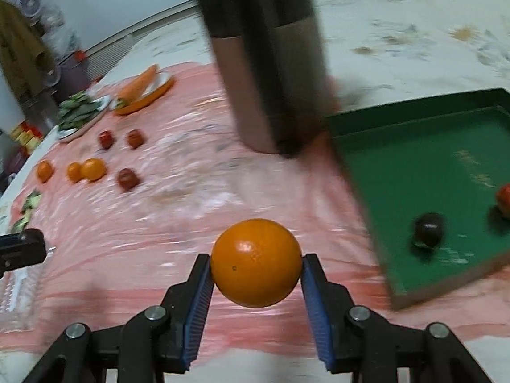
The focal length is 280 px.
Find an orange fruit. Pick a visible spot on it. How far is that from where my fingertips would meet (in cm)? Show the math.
Where the fingertips would meet: pixel (258, 264), depth ≈ 12.9 cm
Orange fruit: pixel (255, 261), depth ≈ 10.1 cm
Forward = object depth - fingertip depth = 10.1 - 12.9 = -2.8 cm
Right of the fingertips ≈ -0.1 cm
Down from the fingertips ≈ -0.9 cm
Total distance = sqrt(forward^2 + right^2 + down^2) = sqrt((-2.8)^2 + (-0.1)^2 + (-0.9)^2) = 2.9 cm
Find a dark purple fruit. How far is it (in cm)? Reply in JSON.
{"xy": [429, 229], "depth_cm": 17.9}
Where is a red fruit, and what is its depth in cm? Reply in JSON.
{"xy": [107, 140], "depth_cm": 46.1}
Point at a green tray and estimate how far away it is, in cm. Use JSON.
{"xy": [441, 154], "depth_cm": 25.4}
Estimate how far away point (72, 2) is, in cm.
149.2
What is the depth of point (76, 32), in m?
1.711
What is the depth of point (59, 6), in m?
1.489
